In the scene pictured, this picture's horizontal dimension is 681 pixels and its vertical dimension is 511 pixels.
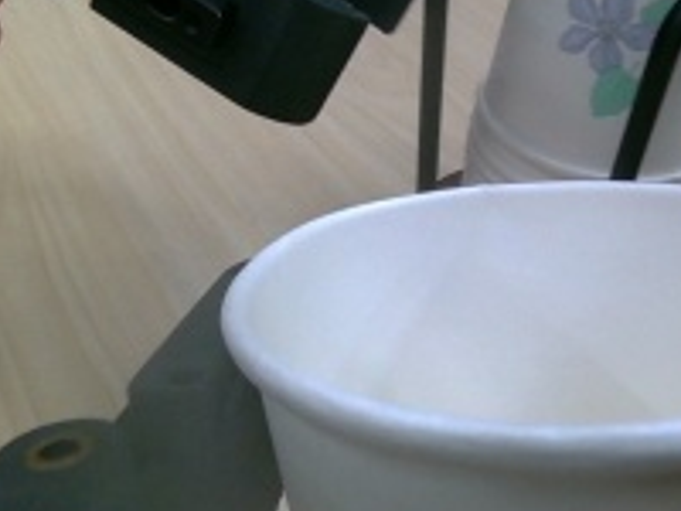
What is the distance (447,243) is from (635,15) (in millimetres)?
98

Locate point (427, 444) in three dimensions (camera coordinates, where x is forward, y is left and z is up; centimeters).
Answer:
(5.2, -0.6, -1.3)

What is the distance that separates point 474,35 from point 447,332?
1.055 ft

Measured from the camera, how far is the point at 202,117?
326 mm

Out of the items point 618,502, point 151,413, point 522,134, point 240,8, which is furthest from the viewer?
point 522,134

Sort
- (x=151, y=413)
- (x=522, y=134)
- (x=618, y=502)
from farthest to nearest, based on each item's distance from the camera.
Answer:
(x=522, y=134) → (x=151, y=413) → (x=618, y=502)

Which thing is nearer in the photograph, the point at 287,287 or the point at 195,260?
the point at 287,287

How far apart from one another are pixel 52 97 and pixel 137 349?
0.499ft

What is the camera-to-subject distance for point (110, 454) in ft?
0.226

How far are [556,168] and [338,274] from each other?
11.5cm

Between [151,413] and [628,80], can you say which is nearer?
[151,413]

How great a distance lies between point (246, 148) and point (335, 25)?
194mm

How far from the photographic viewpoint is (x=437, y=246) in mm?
99

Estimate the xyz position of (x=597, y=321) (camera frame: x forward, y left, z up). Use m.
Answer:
(0.096, -0.035, -0.009)

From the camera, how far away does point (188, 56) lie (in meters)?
0.127

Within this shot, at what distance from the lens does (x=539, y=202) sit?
0.320 ft

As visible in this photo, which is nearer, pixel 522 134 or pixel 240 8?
pixel 240 8

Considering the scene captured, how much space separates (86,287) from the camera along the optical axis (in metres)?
0.254

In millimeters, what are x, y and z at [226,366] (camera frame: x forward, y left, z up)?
(79, 11, -11)

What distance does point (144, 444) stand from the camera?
0.247 feet

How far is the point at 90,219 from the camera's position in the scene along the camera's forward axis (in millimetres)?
278

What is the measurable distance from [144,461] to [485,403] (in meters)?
0.046

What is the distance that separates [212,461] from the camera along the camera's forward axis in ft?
0.249
